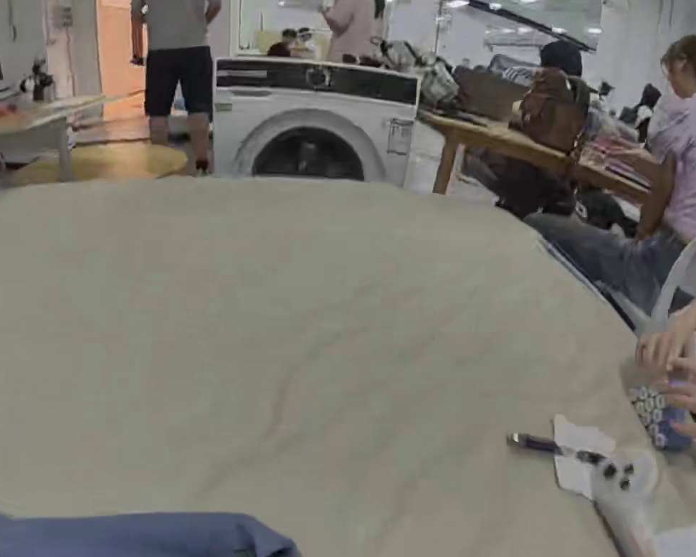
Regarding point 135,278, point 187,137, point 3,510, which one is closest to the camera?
point 3,510

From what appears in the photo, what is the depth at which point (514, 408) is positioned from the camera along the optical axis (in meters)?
0.386

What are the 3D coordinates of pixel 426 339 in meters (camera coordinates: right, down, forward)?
(0.089, 0.065, 0.457)

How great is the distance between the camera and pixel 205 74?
2259 mm

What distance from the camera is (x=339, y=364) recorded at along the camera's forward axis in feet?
1.290

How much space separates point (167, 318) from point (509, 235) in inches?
28.68

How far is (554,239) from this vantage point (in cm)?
114.7

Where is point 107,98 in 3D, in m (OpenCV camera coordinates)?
(-0.729, -0.640, 1.121)

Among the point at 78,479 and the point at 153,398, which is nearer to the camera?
the point at 78,479

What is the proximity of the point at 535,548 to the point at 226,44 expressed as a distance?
19.605 ft

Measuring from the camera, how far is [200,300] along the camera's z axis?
0.449 meters

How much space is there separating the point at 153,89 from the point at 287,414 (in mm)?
2569

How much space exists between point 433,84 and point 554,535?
1359mm

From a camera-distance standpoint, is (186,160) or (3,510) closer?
(3,510)

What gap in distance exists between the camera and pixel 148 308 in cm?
42.0

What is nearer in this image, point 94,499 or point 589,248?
point 94,499

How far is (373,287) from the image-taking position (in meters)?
0.539

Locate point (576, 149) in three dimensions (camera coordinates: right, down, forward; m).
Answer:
(0.727, -0.435, 1.164)

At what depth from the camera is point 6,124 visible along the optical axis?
80.6cm

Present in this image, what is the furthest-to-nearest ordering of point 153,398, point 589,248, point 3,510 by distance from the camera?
point 589,248, point 153,398, point 3,510

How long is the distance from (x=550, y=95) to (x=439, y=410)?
3.928 feet

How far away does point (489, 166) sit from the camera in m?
2.106

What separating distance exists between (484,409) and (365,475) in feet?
0.501
